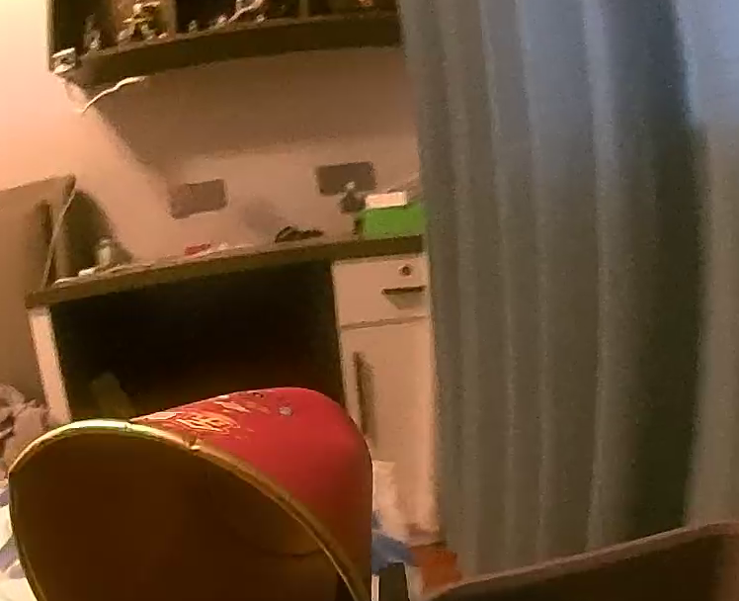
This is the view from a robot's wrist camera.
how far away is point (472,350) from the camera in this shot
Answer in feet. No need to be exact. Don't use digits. Three feet.
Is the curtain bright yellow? No, the curtain is a blue-grey colour.
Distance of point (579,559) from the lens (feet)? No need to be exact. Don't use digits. One foot.
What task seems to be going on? A red, cup-like container with a gold rim seems to be being handled close to the camera.
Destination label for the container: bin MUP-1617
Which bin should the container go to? The container should go to bin MUP-1617.
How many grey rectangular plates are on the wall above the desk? There are two grey rectangular plates on the wall above the desk.
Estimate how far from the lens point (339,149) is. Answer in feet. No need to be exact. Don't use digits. Six feet.
